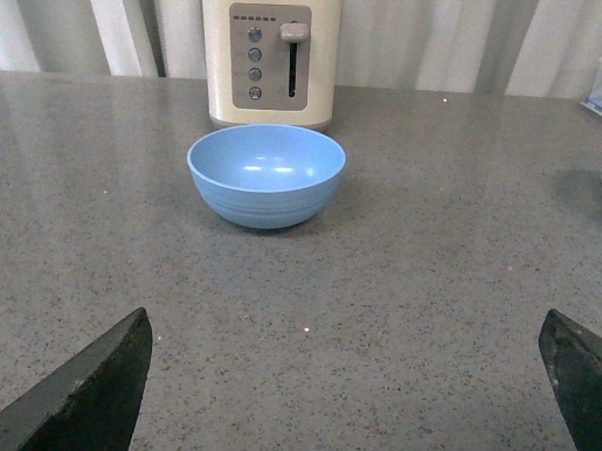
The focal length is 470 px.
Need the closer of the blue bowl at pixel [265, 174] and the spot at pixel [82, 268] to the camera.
the spot at pixel [82, 268]
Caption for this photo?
A robot's view of a bowl and a toaster-like appliance on a speckled countertop.
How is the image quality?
Clear, sharp and evenly lit
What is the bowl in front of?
The bowl is in front of a cream appliance with a grey control panel.
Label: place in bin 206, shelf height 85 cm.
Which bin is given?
The label gives bin 206.
